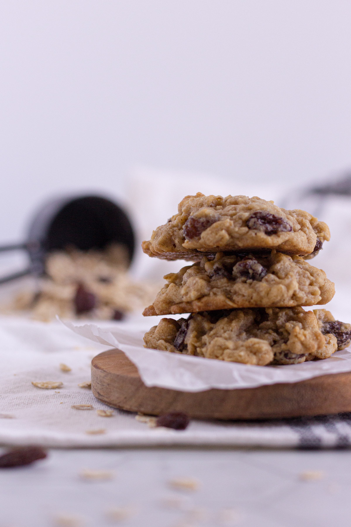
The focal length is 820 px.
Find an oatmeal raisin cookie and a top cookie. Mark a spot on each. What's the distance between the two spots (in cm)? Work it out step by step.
Oatmeal raisin cookie: pixel (242, 285), depth ~ 29.2 cm
Top cookie: pixel (235, 229), depth ~ 28.7 cm
Offset in the image plane ~ 2.0 cm
Depth offset = 29.2 - 28.7 = 0.5 cm
Distance = sqrt(offset in the image plane**2 + depth offset**2) = sqrt(2.0**2 + 0.5**2) = 2.1 cm
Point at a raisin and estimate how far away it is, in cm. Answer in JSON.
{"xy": [268, 223], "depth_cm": 28.9}
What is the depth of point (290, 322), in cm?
29.9
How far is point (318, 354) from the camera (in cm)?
30.1
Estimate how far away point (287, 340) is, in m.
0.30
